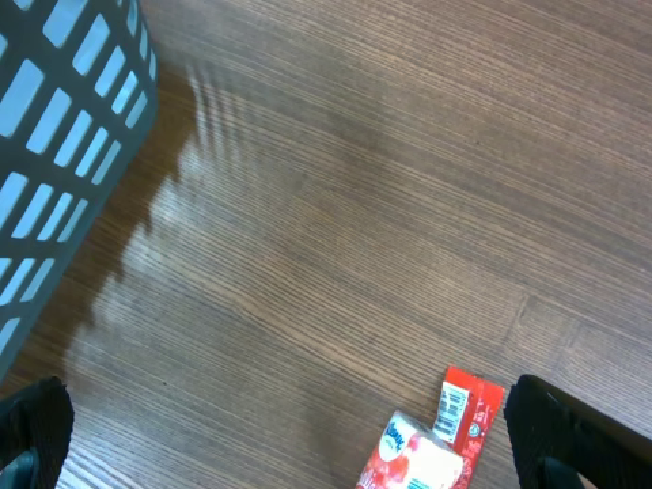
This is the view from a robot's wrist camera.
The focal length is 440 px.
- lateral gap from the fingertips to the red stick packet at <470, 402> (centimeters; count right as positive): +11
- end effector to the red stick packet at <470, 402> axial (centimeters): 13
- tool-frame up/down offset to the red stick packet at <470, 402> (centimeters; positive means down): +13
